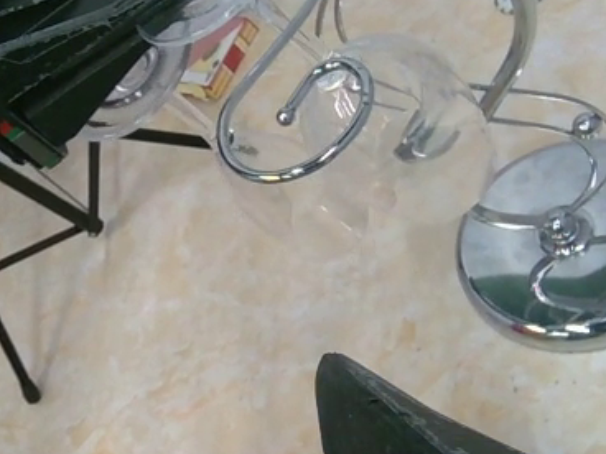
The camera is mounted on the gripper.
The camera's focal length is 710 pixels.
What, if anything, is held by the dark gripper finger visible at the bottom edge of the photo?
Nothing
Estimate the distance between the camera and the spot at x=371, y=91. [centimetres]
29.1 cm
Determine whether the small box @ x=237, y=43 or the spot at x=481, y=287 is closer to the camera.
the spot at x=481, y=287
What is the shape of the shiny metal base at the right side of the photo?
The shiny metal base is round and disc-shaped.
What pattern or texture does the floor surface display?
Mottled, marble-like beige pattern
Distance from the small box @ x=237, y=43 to the spot at x=583, y=380 (centimetres)?
49.1 cm
